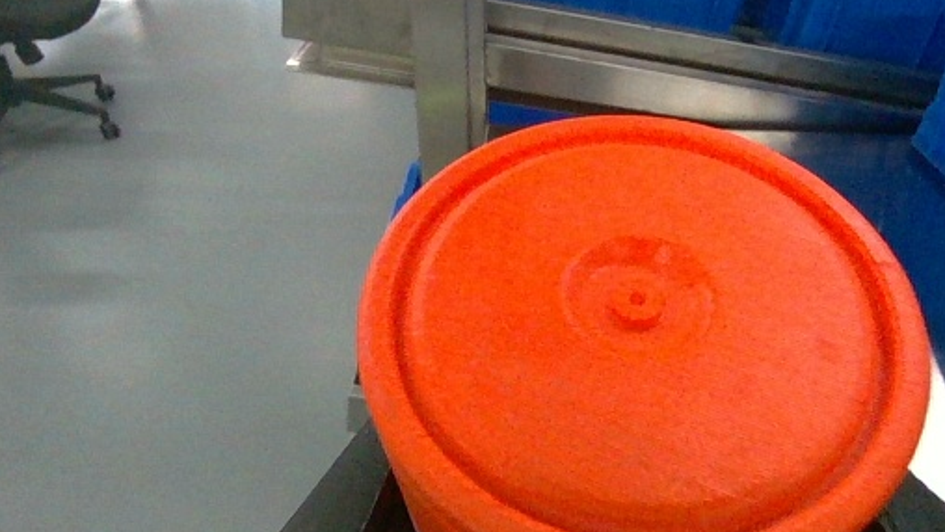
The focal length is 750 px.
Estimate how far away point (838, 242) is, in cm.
6.8
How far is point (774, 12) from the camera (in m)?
0.804
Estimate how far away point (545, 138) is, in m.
0.073
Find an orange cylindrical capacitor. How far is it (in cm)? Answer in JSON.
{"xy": [642, 339], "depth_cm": 6.4}
